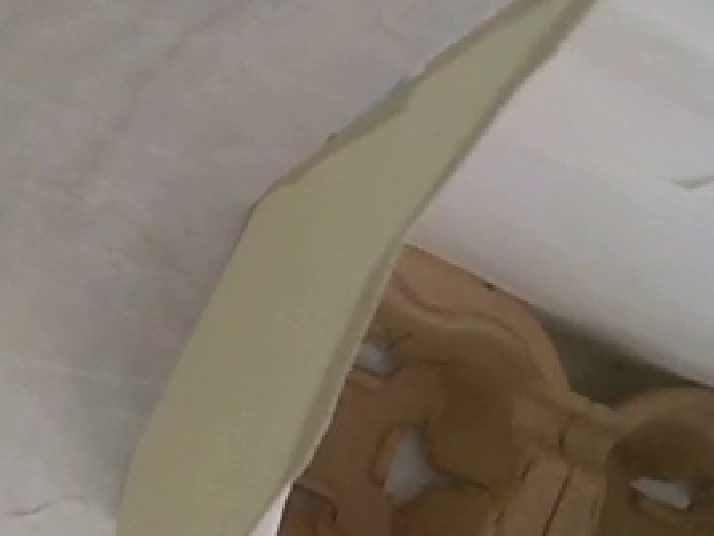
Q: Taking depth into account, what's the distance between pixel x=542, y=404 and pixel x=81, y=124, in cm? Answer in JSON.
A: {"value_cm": 15.9}
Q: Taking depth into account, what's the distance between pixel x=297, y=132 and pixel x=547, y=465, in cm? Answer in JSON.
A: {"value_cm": 12.3}
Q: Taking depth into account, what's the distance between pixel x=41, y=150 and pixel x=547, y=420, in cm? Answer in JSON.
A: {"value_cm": 16.9}
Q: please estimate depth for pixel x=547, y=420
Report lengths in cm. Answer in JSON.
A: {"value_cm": 30.1}
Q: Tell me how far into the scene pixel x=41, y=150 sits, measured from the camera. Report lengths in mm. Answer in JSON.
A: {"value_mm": 314}
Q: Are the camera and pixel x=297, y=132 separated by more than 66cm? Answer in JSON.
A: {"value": false}
